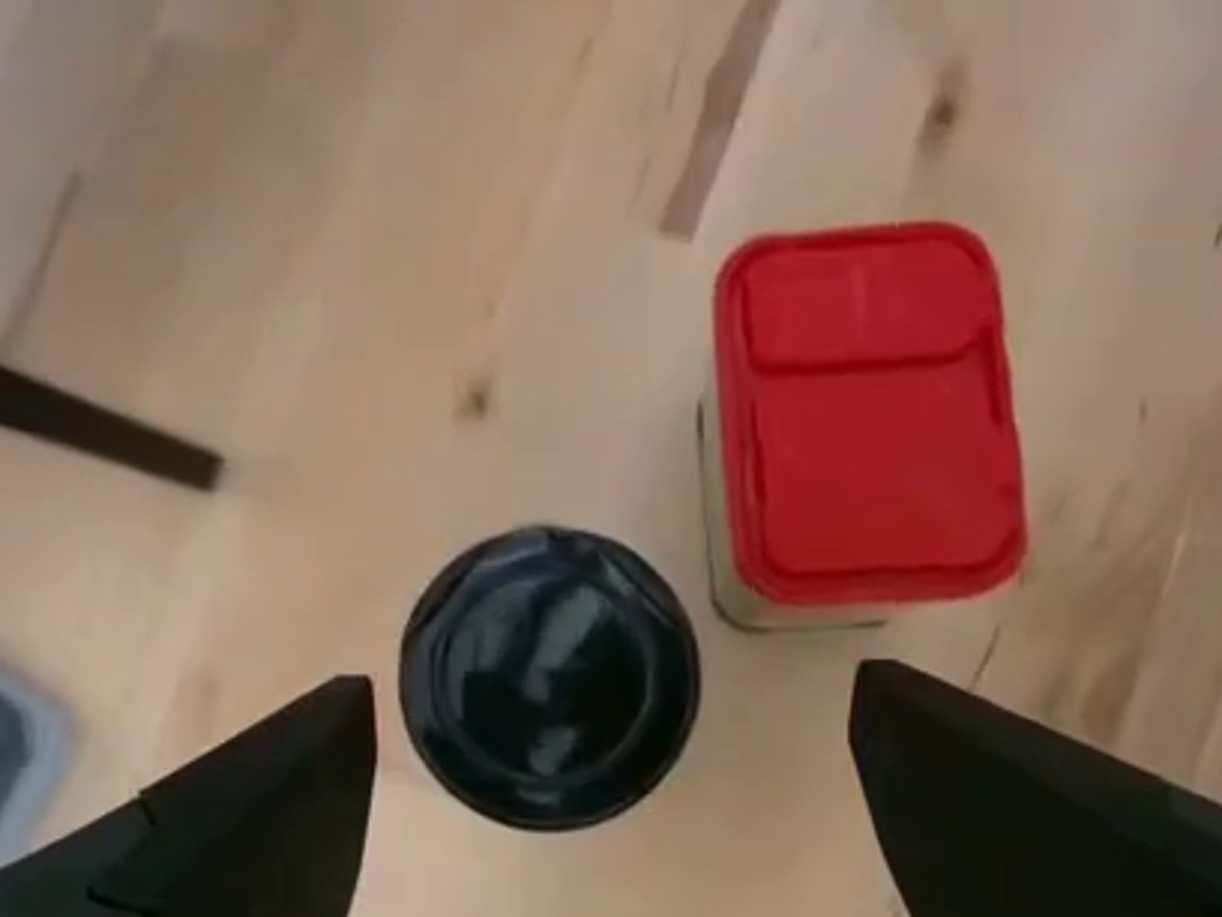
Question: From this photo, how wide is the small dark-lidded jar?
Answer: 0.043 m

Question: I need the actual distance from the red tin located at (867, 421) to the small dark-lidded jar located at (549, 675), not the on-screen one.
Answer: 0.070 m

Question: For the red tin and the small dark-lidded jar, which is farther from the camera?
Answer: the red tin

